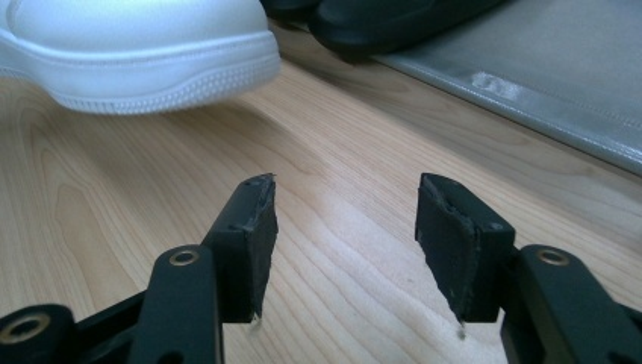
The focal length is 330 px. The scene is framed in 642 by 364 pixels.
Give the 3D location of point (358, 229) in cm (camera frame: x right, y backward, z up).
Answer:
(2.0, -17.7, -2.6)

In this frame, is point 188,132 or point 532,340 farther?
point 188,132

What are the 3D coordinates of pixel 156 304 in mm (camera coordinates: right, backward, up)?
(-28, -56, -21)

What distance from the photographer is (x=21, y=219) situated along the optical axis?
0.236 m

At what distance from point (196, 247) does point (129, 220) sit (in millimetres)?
173

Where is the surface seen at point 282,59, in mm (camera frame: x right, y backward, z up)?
(-33, -284, 105)

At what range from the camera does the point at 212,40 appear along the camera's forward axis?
155mm

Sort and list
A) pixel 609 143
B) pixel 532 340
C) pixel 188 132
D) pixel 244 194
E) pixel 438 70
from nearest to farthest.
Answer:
pixel 532 340 → pixel 244 194 → pixel 609 143 → pixel 438 70 → pixel 188 132

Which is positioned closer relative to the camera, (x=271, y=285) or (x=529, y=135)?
(x=271, y=285)

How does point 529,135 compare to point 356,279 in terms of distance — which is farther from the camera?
point 529,135

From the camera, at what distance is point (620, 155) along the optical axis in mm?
163

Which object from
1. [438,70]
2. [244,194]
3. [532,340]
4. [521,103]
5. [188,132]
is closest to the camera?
[532,340]

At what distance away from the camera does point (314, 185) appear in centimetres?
20.0

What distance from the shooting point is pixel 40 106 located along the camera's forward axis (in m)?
0.324

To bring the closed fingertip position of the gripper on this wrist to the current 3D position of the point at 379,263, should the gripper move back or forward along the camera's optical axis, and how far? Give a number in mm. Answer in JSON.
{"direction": "forward", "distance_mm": 52}

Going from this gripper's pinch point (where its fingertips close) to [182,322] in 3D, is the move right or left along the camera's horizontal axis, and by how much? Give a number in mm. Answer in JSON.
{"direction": "left", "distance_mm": 31}

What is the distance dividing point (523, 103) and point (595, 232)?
83 millimetres

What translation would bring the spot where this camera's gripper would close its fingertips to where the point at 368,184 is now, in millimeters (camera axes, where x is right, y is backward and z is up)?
(19, -80, 5)

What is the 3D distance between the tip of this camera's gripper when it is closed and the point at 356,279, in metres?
0.065

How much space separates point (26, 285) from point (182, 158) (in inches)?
4.71

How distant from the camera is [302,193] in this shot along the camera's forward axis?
0.651ft

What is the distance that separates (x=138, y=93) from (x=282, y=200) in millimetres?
94

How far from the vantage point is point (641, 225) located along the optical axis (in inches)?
5.87

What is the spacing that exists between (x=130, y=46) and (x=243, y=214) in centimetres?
11.8

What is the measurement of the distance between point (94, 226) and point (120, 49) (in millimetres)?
128

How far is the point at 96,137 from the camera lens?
0.275 m

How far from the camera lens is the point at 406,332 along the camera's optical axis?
0.471 ft
